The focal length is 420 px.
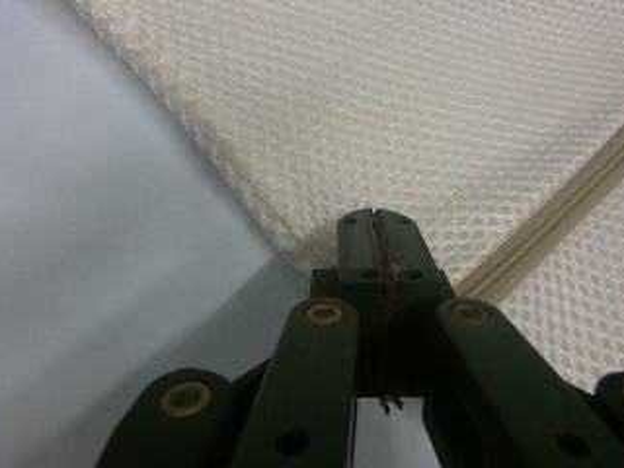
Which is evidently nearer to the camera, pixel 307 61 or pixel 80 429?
pixel 80 429

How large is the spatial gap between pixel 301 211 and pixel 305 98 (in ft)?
0.119

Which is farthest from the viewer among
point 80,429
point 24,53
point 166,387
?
point 24,53

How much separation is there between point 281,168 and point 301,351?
66 mm

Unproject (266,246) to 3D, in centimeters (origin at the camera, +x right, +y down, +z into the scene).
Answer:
(-1.2, 0.3, 11.1)

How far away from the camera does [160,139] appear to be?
11.4 centimetres

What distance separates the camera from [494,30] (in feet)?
0.475

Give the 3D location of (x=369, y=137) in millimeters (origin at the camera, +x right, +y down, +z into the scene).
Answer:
(17, -28, 124)

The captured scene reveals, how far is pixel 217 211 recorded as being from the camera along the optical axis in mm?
111

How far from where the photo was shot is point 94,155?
11.0cm

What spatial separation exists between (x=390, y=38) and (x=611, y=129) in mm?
83

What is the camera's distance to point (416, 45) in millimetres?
136

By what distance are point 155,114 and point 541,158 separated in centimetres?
11.7

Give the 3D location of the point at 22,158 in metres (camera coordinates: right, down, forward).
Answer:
(-0.071, -0.018, 0.107)

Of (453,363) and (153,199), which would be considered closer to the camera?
(453,363)

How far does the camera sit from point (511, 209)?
0.122 metres

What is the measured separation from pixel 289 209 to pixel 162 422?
0.068 meters

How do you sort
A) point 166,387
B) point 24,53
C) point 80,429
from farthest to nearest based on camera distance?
point 24,53 > point 80,429 > point 166,387

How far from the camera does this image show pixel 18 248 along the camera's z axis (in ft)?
0.331

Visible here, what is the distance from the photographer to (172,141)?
11.4cm

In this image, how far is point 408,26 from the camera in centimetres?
13.8

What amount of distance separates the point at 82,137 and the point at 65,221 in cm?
2.2
